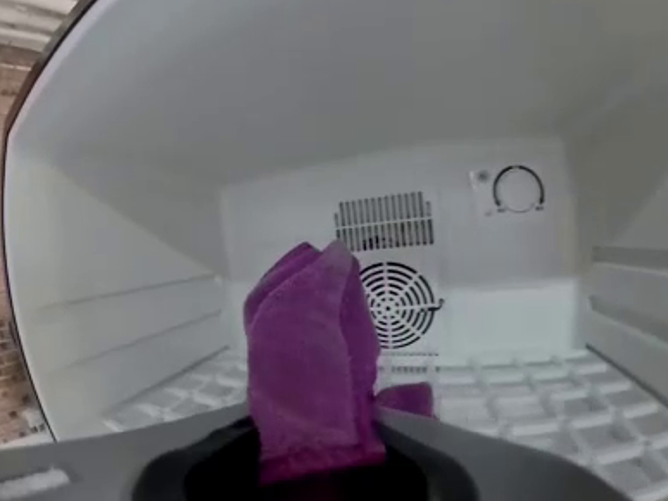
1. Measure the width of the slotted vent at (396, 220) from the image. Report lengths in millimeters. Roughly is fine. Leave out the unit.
46
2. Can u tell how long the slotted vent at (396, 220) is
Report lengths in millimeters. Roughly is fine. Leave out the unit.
85
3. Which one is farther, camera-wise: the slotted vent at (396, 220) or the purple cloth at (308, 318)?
slotted vent
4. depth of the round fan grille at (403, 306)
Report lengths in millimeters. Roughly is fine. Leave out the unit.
218
